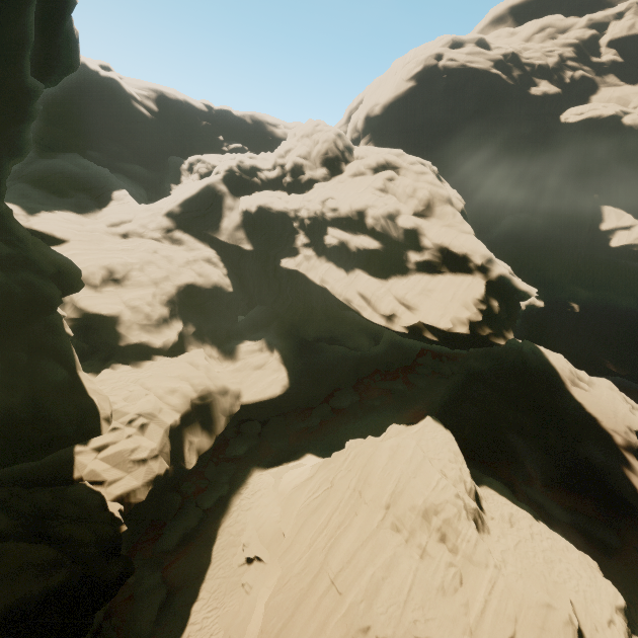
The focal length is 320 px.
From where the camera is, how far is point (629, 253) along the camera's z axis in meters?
50.1

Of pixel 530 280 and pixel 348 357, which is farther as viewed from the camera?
pixel 530 280

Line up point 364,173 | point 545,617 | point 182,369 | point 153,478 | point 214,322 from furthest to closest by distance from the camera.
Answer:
point 364,173, point 214,322, point 182,369, point 153,478, point 545,617

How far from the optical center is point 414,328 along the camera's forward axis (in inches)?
973

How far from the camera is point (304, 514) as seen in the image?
62.4ft

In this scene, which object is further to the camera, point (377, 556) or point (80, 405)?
point (377, 556)

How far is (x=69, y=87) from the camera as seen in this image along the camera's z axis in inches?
1568

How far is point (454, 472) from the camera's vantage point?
61.2 feet

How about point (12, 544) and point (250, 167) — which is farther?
point (250, 167)

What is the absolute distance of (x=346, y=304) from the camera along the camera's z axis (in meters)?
27.4

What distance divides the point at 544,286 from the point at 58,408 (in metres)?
63.7

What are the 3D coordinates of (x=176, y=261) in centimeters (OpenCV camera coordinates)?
(-1367, -553, 3109)

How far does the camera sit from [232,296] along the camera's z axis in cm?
3335

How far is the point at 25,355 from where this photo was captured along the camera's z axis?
12.9 m

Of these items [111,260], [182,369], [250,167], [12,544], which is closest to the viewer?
[12,544]

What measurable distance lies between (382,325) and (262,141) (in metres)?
58.4

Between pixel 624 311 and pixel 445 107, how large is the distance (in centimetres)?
4976

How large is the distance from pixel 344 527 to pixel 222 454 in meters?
12.1

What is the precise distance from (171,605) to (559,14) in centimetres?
11496

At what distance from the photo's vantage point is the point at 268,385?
28.4 metres

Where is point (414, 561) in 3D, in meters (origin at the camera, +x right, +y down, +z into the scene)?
(4.29, 10.88, 14.55)

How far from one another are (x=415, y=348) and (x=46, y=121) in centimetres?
5608

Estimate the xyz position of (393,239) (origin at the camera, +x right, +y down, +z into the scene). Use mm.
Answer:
(6711, -7206, 29288)
